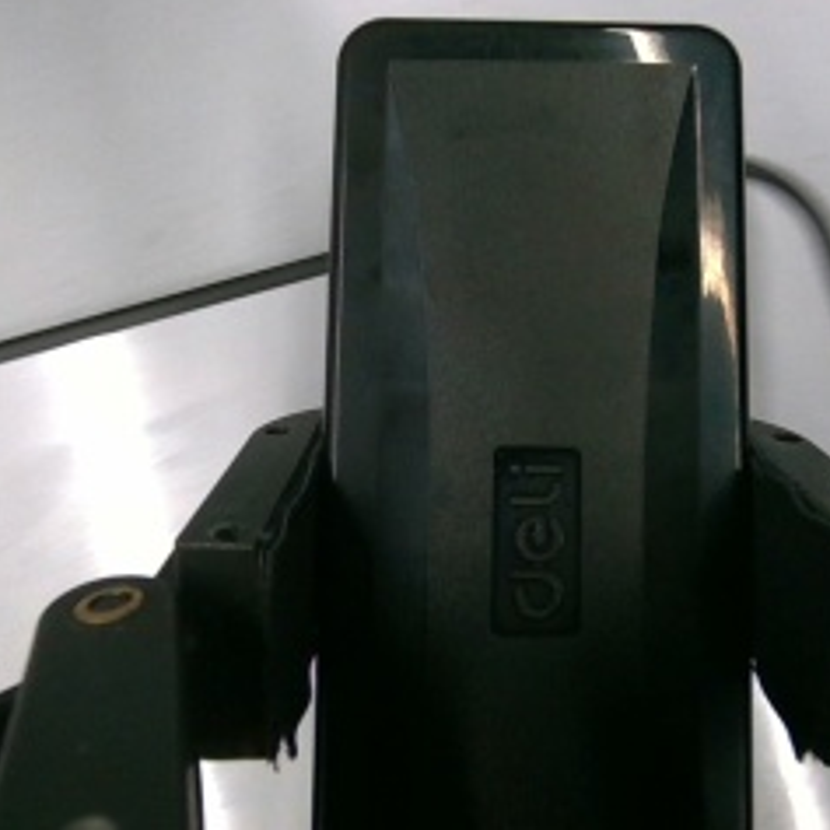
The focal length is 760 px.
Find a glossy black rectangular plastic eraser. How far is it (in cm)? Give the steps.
Location: (534, 667)
Edge pixels: (330, 423), (744, 423)
Size in the image = 744 - 330 = 414 px
True size ≈ 4.3 cm
Distance from the camera = focal length × true size / size in the image = 760 × 4.3 / 414 = 7.9 cm
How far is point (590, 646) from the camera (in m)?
0.076
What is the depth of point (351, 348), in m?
0.081
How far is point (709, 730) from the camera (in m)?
0.076
